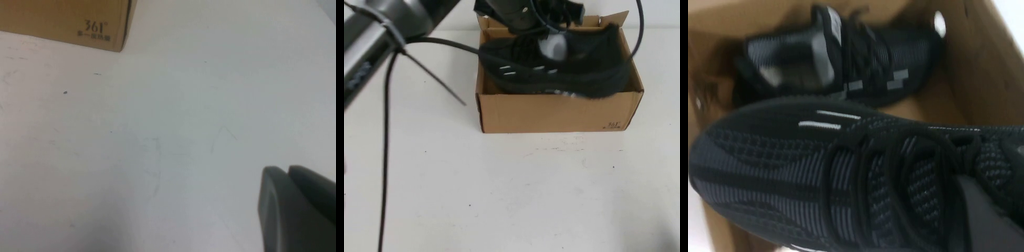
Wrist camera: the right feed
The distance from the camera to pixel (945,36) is 0.409 m.
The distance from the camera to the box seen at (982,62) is 0.366 m.
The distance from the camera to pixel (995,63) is 0.349 m.
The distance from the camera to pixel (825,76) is 0.331 m.
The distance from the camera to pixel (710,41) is 0.306 m.
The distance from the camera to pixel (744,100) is 0.343 m.
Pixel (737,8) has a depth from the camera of 0.285 m.
